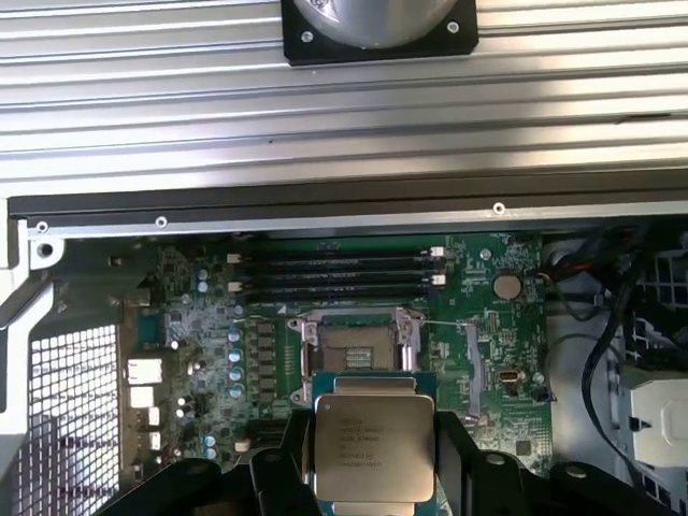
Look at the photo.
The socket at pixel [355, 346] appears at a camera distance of 32 centimeters.
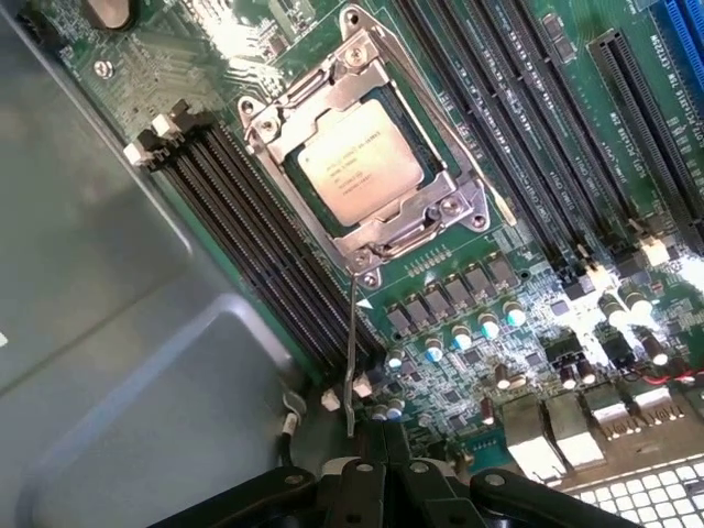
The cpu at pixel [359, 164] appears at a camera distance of 18 centimeters.
